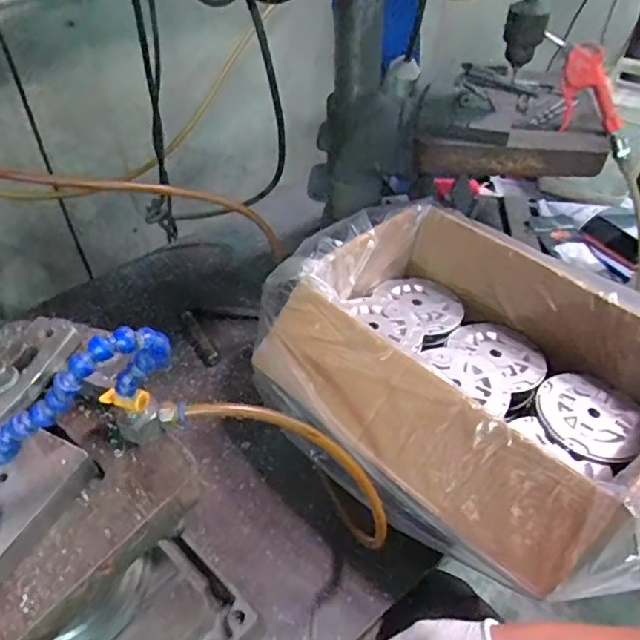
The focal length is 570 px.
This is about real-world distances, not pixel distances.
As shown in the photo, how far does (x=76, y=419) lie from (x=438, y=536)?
37.7 cm

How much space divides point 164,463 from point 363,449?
0.848 ft

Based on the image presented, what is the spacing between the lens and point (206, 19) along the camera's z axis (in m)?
1.033

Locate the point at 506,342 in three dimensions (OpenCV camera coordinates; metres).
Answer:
(0.264, 0.033, 0.802)

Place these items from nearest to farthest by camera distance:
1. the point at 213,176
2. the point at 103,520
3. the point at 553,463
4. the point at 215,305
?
the point at 103,520
the point at 553,463
the point at 215,305
the point at 213,176

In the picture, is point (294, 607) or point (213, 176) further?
point (213, 176)

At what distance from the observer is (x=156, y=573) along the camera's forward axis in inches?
24.02

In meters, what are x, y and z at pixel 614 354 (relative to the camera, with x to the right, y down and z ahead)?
(0.377, 0.045, 0.728)

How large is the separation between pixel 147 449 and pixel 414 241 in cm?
55.5

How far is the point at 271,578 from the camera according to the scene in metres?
0.680

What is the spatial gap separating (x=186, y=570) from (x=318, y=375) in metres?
0.269

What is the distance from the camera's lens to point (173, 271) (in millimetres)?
1068

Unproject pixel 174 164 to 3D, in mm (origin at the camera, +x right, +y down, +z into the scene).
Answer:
(-320, -342, 1263)

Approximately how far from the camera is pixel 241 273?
1.084 metres

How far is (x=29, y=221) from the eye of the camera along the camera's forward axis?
110.1 cm

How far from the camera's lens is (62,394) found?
32.3 cm

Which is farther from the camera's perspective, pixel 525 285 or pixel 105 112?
pixel 105 112

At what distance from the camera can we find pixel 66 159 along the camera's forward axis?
1.051 m

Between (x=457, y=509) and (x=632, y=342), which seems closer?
(x=457, y=509)

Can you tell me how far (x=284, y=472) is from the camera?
780 millimetres

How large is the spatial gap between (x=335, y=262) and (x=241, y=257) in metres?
0.400

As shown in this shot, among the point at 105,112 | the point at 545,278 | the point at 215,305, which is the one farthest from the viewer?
the point at 105,112

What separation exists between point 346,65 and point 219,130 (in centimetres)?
51.3
